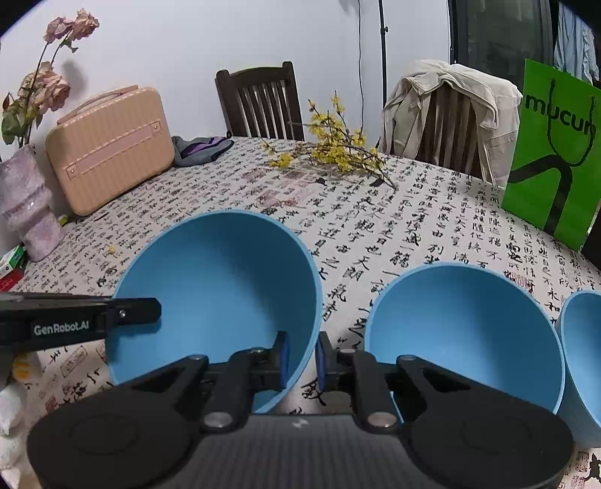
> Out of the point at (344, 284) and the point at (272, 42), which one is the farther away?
The point at (272, 42) is further away.
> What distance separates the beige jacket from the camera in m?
It's 0.717m away.
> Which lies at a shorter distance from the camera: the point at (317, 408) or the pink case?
The point at (317, 408) is closer.
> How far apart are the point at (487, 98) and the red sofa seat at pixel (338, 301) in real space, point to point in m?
I can't see the red sofa seat here.
